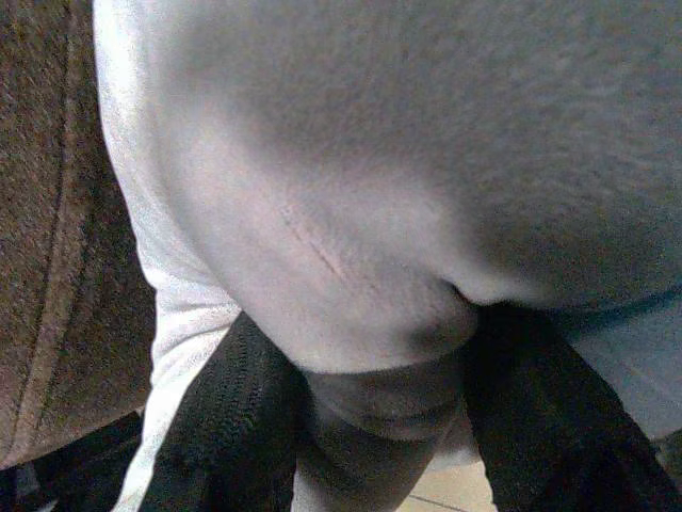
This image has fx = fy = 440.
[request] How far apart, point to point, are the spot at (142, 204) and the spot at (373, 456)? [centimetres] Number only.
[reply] 7.2
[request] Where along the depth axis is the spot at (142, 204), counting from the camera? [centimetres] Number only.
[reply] 9.5
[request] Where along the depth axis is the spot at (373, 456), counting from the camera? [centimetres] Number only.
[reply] 8.4
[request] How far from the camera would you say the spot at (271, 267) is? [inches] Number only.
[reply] 2.4
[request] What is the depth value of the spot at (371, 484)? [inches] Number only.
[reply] 3.5
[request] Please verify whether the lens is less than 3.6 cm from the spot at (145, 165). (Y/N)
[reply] N
